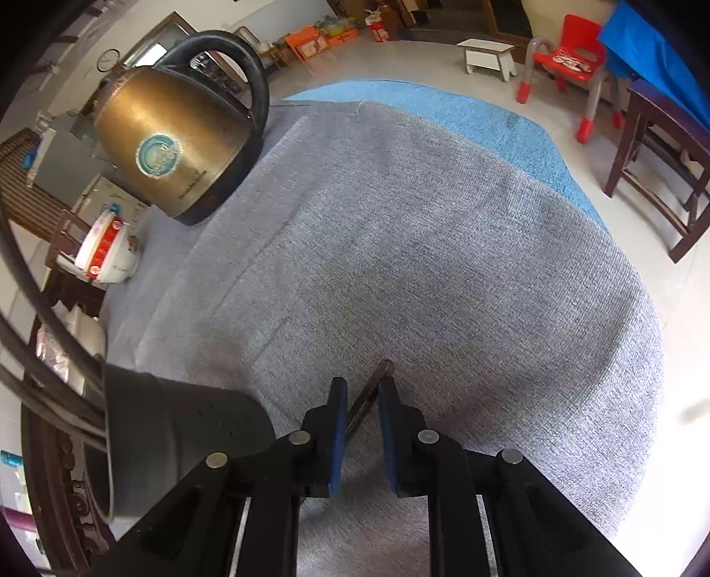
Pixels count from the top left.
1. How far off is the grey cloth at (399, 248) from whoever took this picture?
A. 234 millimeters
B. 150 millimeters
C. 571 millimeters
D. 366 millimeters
B. 150 millimeters
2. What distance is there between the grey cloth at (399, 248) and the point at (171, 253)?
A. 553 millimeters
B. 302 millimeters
B. 302 millimeters
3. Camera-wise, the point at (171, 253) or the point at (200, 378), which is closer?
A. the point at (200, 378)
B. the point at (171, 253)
A. the point at (200, 378)
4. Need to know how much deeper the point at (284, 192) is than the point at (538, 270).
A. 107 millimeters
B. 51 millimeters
A. 107 millimeters
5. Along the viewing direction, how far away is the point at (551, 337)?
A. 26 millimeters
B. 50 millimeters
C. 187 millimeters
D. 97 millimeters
D. 97 millimeters
